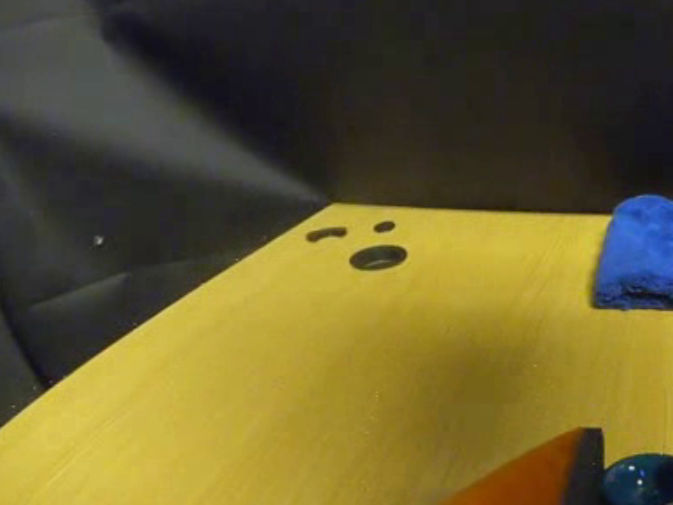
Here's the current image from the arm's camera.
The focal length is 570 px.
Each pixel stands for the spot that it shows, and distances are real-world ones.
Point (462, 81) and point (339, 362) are 29.5 cm apart.
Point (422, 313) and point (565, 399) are 15.6 cm apart.
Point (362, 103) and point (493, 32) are 16.2 cm apart.
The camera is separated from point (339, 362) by 39.2 cm.
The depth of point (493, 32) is 43.3 cm.
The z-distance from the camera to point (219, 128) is 65.4 cm.
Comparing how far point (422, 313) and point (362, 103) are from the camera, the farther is point (362, 103).
